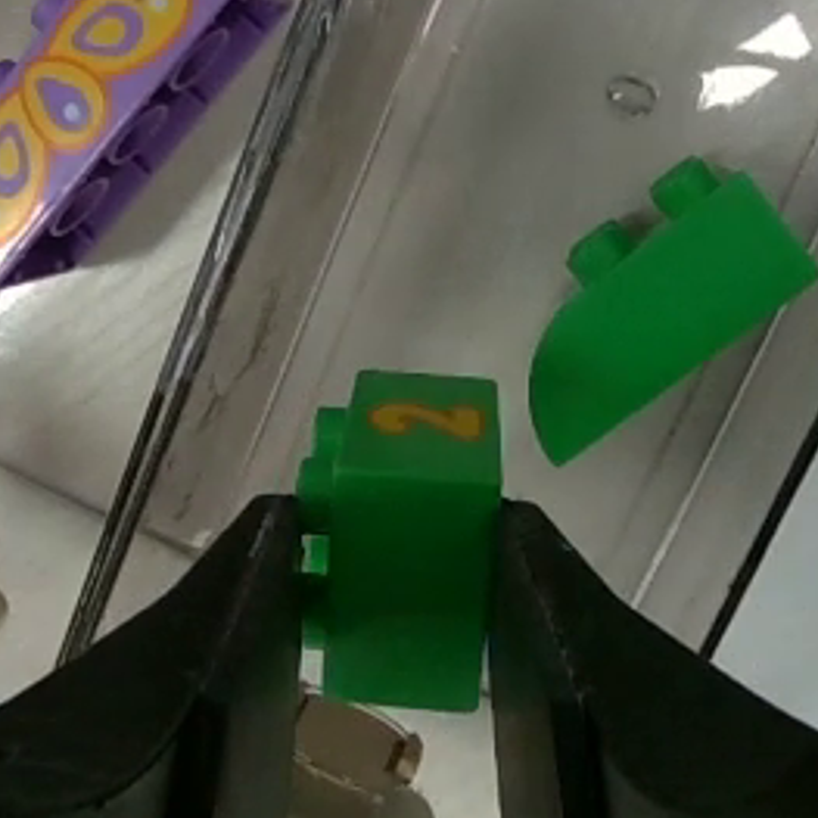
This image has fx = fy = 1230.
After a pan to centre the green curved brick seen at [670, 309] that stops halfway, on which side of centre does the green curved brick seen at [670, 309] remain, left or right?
right
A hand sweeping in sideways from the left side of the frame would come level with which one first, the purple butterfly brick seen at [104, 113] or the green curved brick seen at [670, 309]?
the purple butterfly brick
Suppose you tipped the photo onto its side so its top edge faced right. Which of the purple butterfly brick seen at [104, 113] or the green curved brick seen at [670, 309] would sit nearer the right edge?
the purple butterfly brick
